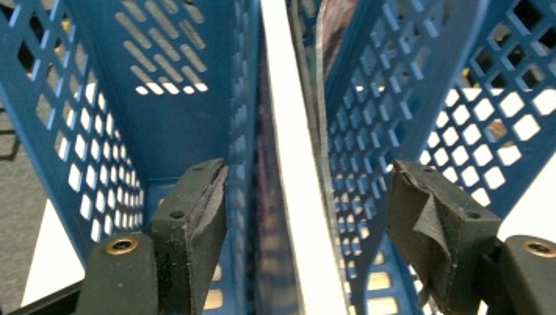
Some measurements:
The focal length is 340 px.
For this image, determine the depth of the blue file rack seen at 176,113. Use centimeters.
27.2 centimeters.
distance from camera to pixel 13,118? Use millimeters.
118 millimeters.
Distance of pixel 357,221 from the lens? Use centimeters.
23.6 centimeters.
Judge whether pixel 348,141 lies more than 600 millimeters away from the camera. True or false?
False.
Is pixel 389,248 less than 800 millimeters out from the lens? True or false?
True.
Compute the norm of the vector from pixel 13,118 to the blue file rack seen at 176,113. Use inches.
6.1 inches.
